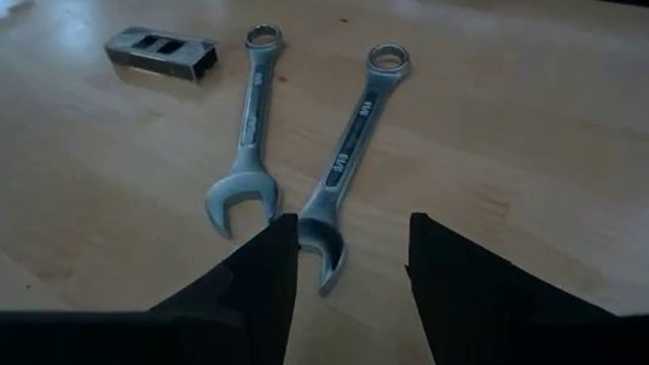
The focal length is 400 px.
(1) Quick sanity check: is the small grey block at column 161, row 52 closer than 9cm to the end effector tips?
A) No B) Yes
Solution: A
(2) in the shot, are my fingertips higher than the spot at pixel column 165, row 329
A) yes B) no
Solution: A
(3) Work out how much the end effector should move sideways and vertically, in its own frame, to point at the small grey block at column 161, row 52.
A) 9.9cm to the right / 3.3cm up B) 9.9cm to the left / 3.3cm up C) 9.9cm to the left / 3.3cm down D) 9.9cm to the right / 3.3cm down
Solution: B
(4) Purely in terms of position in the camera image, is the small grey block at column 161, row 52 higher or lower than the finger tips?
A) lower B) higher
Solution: B
